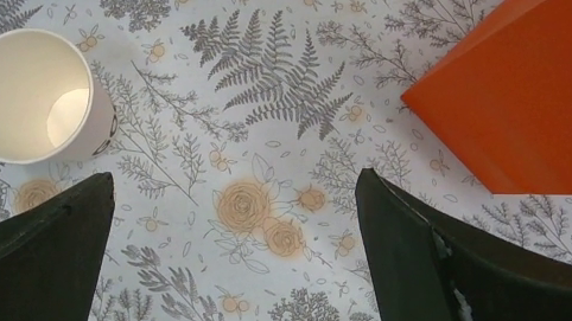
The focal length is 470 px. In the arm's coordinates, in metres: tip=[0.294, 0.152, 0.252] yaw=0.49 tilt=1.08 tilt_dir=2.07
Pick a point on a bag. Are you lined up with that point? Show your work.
Bag: at (535, 83)
Spot straight below the gripper: (244, 207)
Error right in the image ≈ 0.152 m
Error up in the image ≈ 0.057 m
Image right, in the arm's axes = (cos(yaw), sin(yaw)) = (cos(0.49), sin(0.49)) = (0.882, 0.471)
Image up, in the arm's axes = (-sin(yaw), cos(yaw)) = (-0.471, 0.882)
Move = error right × image right + error up × image up = 0.152 × (0.882, 0.471) + 0.057 × (-0.471, 0.882) = (0.107, 0.122) m
Target = tip + move = (0.294, 0.152) + (0.107, 0.122) = (0.401, 0.274) m
Length of the move = √(0.107² + 0.122²) = 0.162 m
Lined up (within 0.02 m)? 0.162 ≥ 0.02, so no
